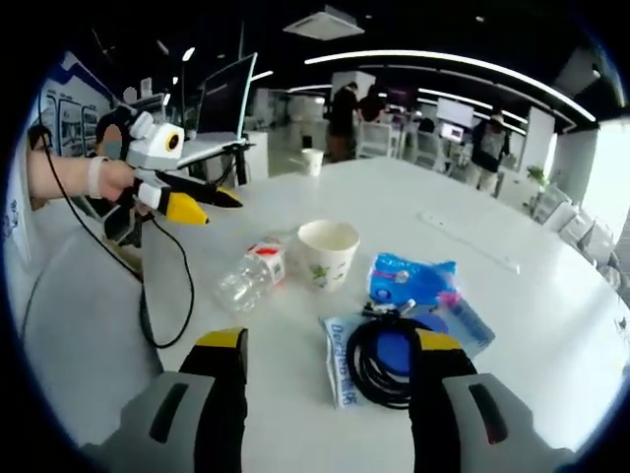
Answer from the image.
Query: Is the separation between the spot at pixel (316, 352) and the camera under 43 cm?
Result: Yes.
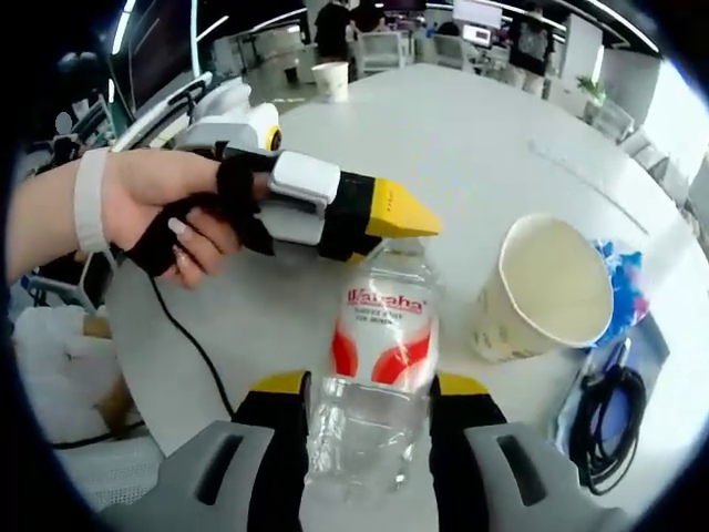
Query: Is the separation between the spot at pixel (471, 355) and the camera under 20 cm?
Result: Yes.
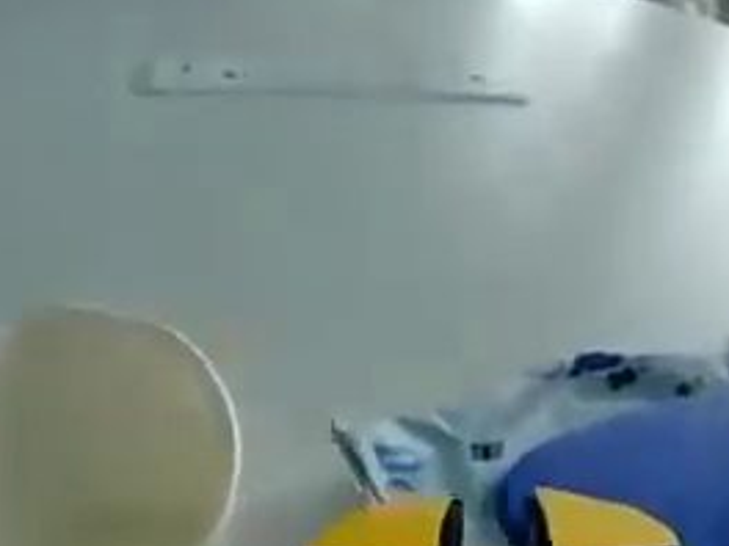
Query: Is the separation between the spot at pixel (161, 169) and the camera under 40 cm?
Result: Yes.
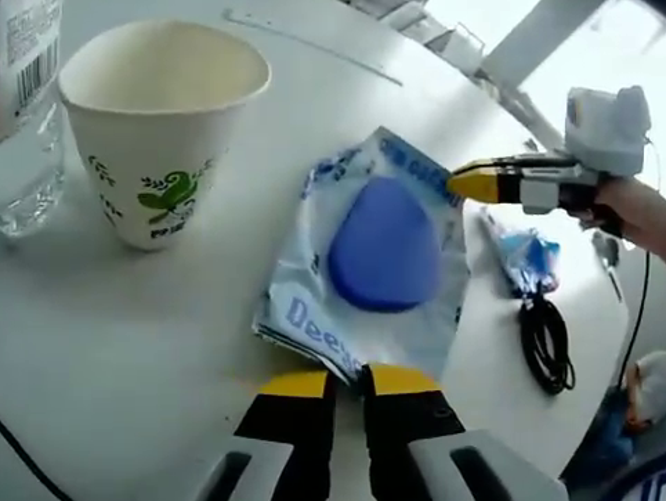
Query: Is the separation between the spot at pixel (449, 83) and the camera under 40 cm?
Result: No.
